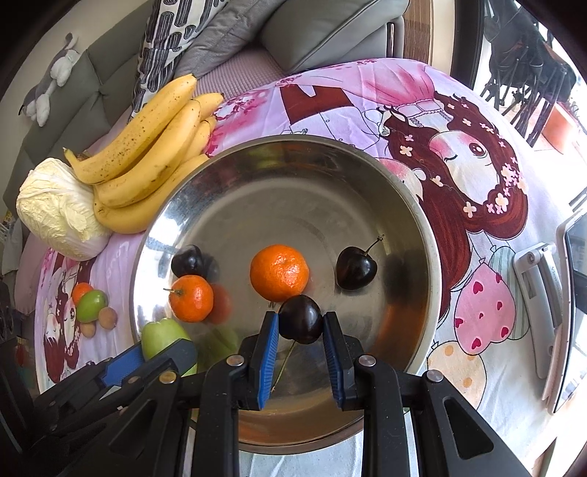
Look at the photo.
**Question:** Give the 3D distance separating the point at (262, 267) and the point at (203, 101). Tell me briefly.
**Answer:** Approximately 22 cm.

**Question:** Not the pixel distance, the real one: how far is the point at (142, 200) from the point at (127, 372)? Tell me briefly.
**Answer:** Around 18 cm, point to point.

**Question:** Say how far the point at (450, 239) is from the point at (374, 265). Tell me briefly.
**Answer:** That's roughly 7 cm.

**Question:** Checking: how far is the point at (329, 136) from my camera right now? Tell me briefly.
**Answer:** 20 cm, roughly.

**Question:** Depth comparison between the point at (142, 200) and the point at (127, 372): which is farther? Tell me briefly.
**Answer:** The point at (142, 200) is farther.

